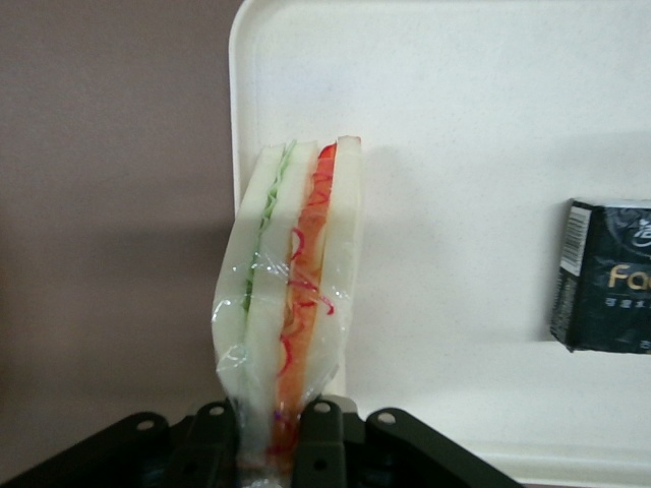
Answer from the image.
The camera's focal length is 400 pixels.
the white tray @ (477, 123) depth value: 20 cm
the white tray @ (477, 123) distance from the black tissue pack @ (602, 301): 10 cm
